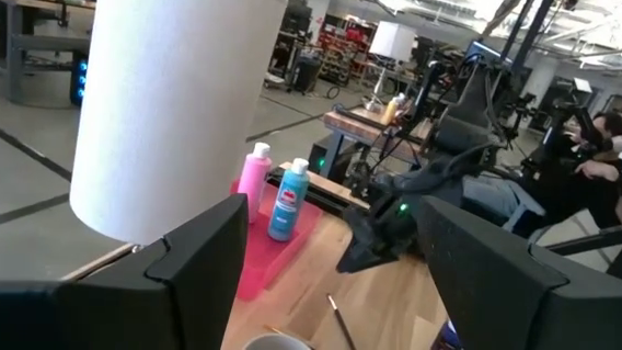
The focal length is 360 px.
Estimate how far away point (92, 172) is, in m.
0.310
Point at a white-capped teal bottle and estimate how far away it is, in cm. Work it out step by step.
Position in the image: (295, 180)
Endpoints: (276, 239), (303, 159)
Size in pixels = √((303 − 276)² + (239 − 159)²) = 84 px
Physical size ≈ 16.6 cm
Depth = focal length × physical size / size in pixels = 360 × 16.6 / 84 = 71.1 cm
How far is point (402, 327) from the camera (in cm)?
57.2
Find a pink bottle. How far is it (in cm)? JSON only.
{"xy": [256, 168], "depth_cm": 67.3}
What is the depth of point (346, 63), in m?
5.626
